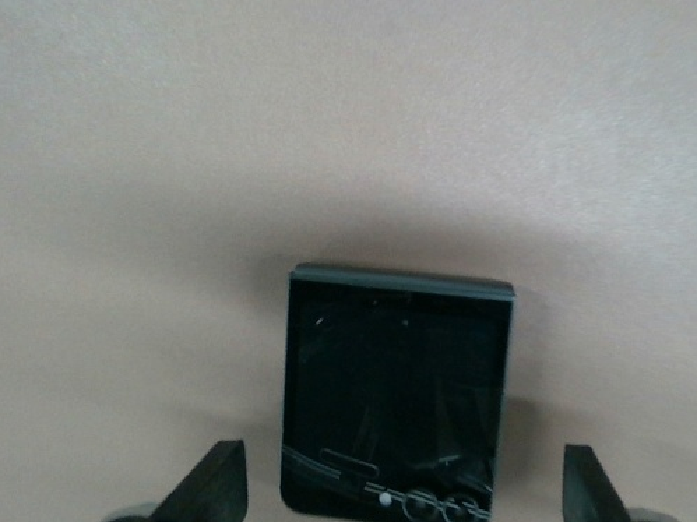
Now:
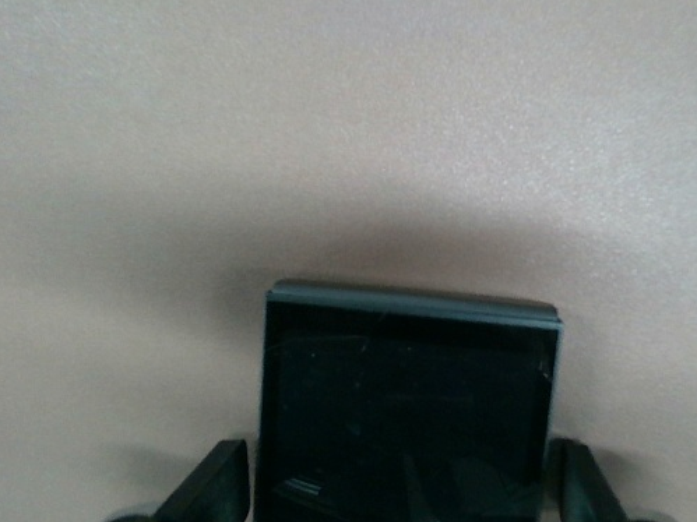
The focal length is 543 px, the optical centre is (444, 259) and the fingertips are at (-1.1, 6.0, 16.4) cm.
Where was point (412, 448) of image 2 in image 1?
[398, 394]
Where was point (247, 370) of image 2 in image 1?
[274, 336]
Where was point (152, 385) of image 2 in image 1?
[196, 349]
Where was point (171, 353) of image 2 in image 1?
[211, 322]
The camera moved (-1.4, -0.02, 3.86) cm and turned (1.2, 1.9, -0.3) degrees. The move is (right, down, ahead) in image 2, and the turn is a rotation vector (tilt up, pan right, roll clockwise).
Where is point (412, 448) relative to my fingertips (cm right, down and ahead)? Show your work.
In image 1: (398, 394)
Lens distortion: small
With the camera's turn undone = (398, 394) rotated by (-1.2, -1.9, 0.3) degrees = (379, 406)
Disparity in y = 406 − 448 = -42 px
Pixels from centre = 406 − 259 = 147 px
Depth = (focal length × move down − pixels from centre × move ahead) ÷ disparity = (543 × (-0.02) − 147 × 3.86) ÷ (-42) = (-10.86 − 567.42) ÷ (-42) = -578.28 ÷ (-42) = 13.8 cm
Right of the camera = (x − centre x) × depth ÷ focal length = (412 − 444) × 13.8 ÷ 543 = -0.8 cm
Down from the camera = (y − centre y) × depth ÷ focal length = (448 − 259) × 13.8 ÷ 543 = 4.8 cm
From the fingertips = (right, down, depth) − fingertips = (-0.8, 4.8, 13.8) − (-1.1, 6.0, 16.4) = (0.3, -1.2, -2.6) cm
Between the fingers? maybe
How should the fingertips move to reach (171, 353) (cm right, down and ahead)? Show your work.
In image 1: (211, 322)
Lens distortion: small
With the camera's turn undone = (211, 322) rotated by (-1.2, -1.9, 0.3) degrees = (188, 333)
Disparity in y = 333 − 353 = -20 px
Pixels from centre = 333 − 259 = 74 px
Depth = (focal length × move down − pixels from centre × move ahead) ÷ disparity = (543 × (-0.02) − 74 × 3.86) ÷ (-20) = (-10.86 − 285.64) ÷ (-20) = -296.5 ÷ (-20) = 14.8 cm
Right of the camera = (x − centre x) × depth ÷ focal length = (171 − 444) × 14.8 ÷ 543 = -7.4 cm
Down from the camera = (y − centre y) × depth ÷ focal length = (353 − 259) × 14.8 ÷ 543 = 2.6 cm
From the fingertips = (right, down, depth) − fingertips = (-7.4, 2.6, 14.8) − (-1.1, 6.0, 16.4) = (-6.3, -3.4, -1.6) cm
Between the fingers? no
